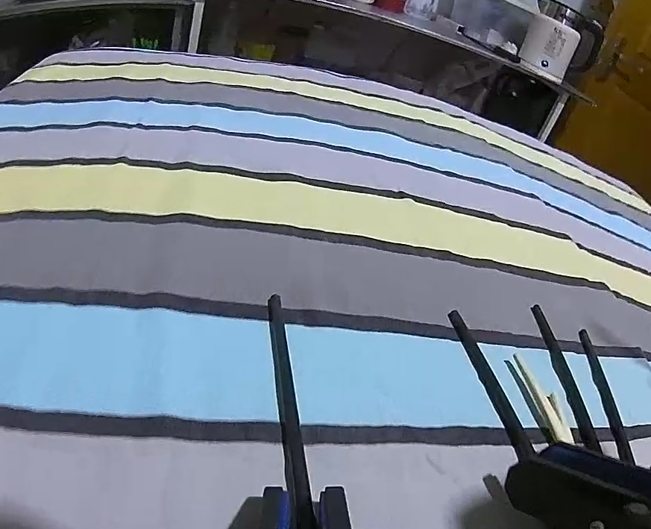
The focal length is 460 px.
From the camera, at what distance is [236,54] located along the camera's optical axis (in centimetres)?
127.7

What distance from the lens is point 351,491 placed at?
0.12 meters

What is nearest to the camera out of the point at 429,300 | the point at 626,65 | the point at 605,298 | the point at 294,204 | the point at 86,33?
the point at 429,300

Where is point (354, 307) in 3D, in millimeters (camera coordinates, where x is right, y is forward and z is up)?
(12, 187, -17)

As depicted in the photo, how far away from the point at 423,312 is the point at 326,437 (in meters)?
0.08

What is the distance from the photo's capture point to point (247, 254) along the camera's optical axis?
0.19m

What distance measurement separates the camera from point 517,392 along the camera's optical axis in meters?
0.18

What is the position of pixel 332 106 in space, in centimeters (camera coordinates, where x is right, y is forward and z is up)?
(0.7, 37.1, 13.4)

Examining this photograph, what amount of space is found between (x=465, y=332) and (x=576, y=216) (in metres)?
0.24

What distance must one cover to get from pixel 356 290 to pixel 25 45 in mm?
1232

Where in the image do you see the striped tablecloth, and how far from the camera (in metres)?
[89,346], 0.139 metres

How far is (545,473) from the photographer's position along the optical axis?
0.12 meters

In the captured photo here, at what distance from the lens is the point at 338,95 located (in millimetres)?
402

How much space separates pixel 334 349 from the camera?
0.545 feet

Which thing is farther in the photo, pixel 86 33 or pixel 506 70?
pixel 506 70

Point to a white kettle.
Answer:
[552, 39]

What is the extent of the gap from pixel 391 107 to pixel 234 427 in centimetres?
36.0

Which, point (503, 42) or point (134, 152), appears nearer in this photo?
point (134, 152)

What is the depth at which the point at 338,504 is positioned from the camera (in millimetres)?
100
